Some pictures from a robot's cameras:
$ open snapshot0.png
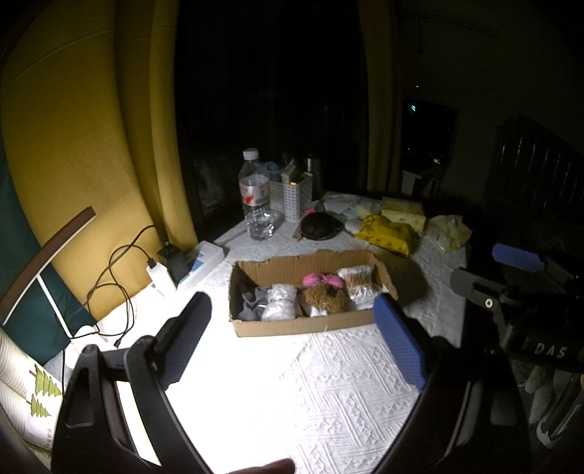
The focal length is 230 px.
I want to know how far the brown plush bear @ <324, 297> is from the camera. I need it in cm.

34.4

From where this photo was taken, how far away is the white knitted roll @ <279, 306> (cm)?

32.2

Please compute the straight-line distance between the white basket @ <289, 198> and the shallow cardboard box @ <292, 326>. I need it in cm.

36.3

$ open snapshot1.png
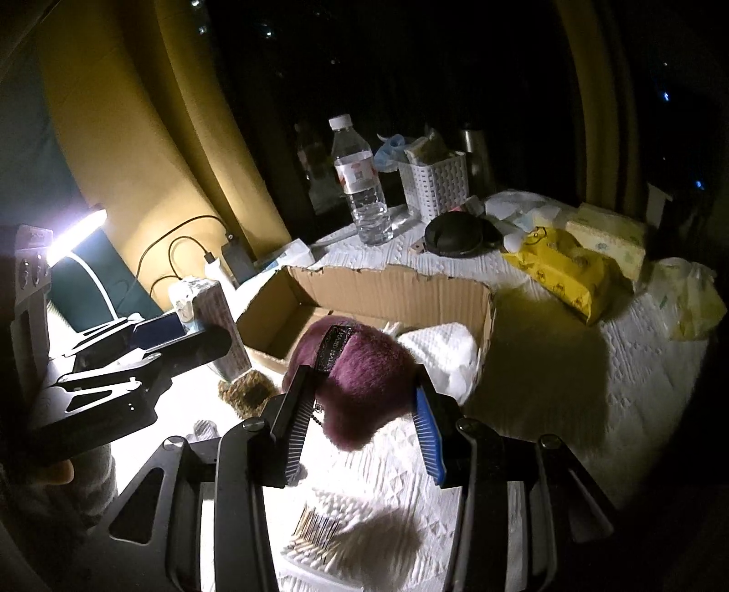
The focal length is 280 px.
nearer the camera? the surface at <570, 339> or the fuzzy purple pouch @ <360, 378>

fuzzy purple pouch @ <360, 378>

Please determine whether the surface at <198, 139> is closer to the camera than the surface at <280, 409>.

No.

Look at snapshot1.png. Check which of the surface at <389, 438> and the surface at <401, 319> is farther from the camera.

surface at <401, 319>

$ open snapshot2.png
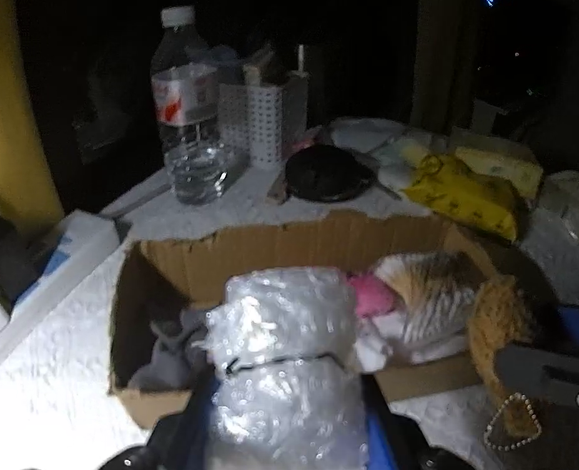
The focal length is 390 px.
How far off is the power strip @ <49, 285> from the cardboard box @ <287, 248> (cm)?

21.7

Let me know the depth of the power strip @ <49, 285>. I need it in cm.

29.6

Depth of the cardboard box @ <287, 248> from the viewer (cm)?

29.6

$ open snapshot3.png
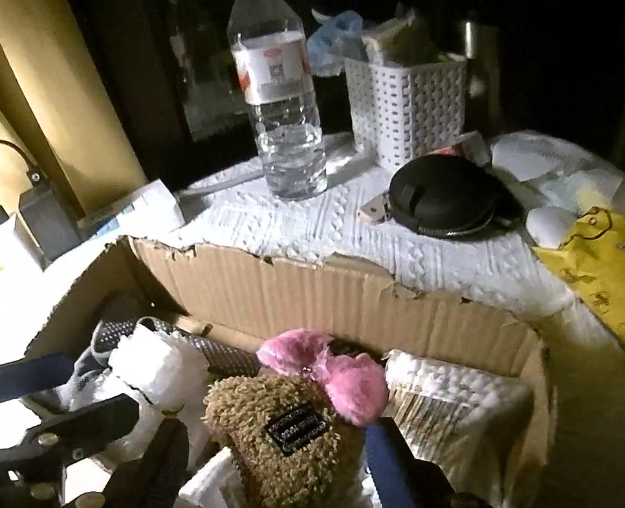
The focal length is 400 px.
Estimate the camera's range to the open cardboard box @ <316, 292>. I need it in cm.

21.0

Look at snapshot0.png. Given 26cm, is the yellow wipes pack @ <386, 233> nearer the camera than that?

No.

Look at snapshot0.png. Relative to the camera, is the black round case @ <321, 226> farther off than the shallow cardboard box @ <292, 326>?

Yes.

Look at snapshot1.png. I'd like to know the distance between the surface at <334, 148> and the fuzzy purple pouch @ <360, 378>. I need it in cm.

37.9

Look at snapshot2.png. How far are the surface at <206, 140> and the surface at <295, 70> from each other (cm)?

22.5

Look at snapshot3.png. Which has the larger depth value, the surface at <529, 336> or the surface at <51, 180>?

surface at <51, 180>

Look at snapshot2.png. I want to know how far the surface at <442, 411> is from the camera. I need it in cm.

23.8

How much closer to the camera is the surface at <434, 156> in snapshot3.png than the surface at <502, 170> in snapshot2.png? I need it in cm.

10.8

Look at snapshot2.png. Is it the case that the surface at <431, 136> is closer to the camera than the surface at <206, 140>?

No.

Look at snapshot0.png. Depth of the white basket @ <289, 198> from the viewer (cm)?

59.1

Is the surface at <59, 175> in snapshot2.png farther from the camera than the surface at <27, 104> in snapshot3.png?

Yes.

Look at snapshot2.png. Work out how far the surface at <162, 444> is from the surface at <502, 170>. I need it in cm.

48.3

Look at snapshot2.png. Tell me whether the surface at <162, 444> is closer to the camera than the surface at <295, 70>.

Yes.

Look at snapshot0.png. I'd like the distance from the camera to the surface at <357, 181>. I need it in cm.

99.7

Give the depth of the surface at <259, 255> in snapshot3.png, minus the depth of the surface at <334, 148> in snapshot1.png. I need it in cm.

-16.9

